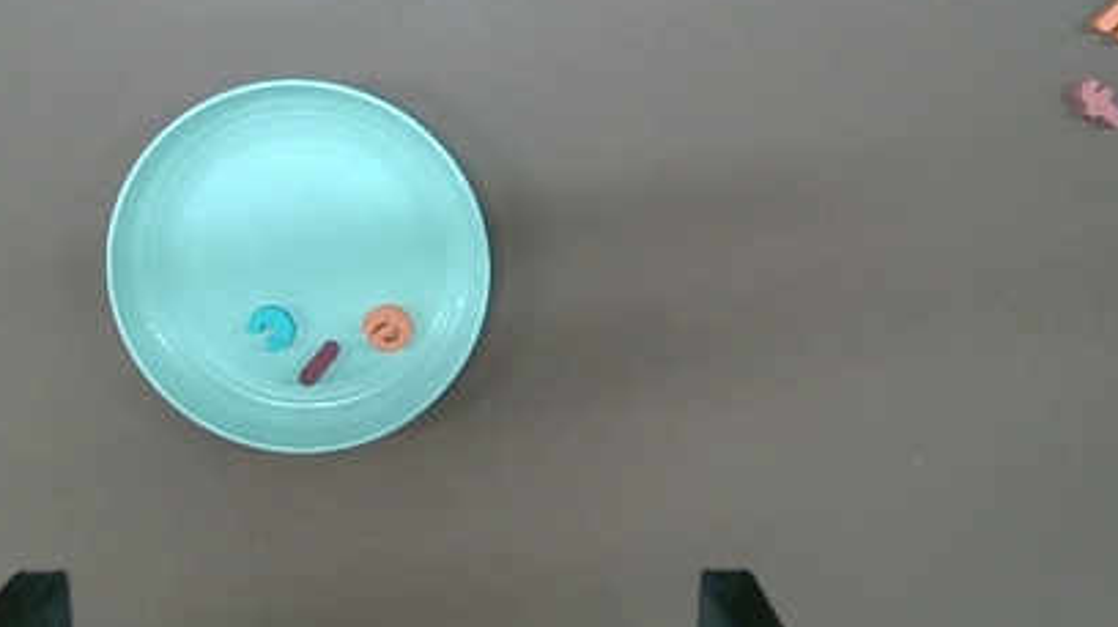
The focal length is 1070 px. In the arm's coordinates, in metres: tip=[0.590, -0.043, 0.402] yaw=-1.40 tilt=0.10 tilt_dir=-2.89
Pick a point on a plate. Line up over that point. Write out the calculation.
Plate: pixel (291, 209)
Where the gripper would land: (428, 171)
Error right in the picture ≈ -0.073 m
Error up in the picture ≈ -0.021 m
Picture right, in the arm's axes = (cos(yaw), sin(yaw)) = (cos(-1.40), sin(-1.40)) = (0.170, -0.985)
Picture up, in the arm's axes = (-sin(yaw), cos(yaw)) = (0.985, 0.170)
Move = error right × picture right + error up × picture up = -0.073 × (0.170, -0.985) + (-0.021) × (0.985, 0.170) = (-0.033, 0.068) m
Goal = tip + move = (0.590, -0.043) + (-0.033, 0.068) = (0.557, 0.025) m
Distance to move = √((-0.033)² + 0.068²) = 0.076 m
Already lined up (within 0.02 m)? 0.076 ≥ 0.02, so no
